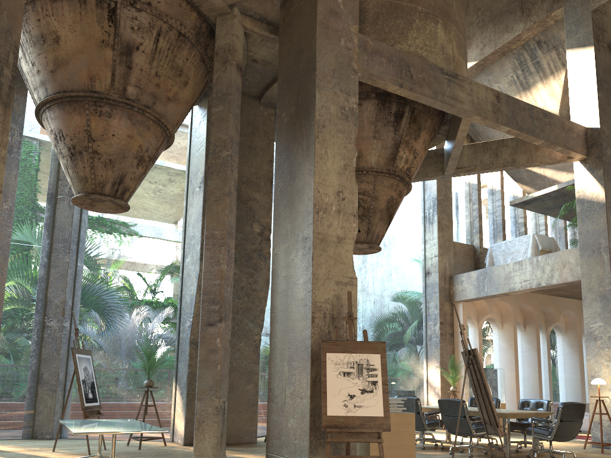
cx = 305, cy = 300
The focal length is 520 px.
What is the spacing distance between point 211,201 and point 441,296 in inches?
333

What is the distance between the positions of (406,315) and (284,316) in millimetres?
48928

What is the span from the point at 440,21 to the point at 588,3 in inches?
167

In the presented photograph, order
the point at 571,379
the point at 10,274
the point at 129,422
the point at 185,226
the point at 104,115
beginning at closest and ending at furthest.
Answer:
the point at 129,422, the point at 104,115, the point at 185,226, the point at 571,379, the point at 10,274

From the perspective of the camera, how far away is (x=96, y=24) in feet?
22.6

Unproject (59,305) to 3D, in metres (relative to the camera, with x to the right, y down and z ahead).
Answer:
(-4.54, 0.10, 9.69)

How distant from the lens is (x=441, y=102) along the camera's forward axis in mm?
8648

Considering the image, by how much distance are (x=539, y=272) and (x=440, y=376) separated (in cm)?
361

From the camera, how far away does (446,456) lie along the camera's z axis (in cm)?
818

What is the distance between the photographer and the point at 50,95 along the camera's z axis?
284 inches

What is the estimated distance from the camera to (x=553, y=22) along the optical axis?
12.0 m

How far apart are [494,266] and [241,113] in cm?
712

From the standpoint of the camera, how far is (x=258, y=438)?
10385mm

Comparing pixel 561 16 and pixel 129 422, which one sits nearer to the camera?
pixel 129 422

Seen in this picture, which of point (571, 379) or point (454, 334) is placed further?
point (571, 379)

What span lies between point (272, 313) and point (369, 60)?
4241 millimetres

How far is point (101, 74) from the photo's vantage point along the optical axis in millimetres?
7076

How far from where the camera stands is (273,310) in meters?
6.76

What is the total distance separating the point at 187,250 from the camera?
9.74 m

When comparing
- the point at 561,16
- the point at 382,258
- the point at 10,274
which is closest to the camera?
the point at 561,16

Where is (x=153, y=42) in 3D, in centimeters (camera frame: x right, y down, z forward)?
(-209, -356, 723)

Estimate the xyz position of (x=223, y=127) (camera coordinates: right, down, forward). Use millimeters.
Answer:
(-1144, -2407, 7310)

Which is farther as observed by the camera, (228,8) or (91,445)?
(91,445)
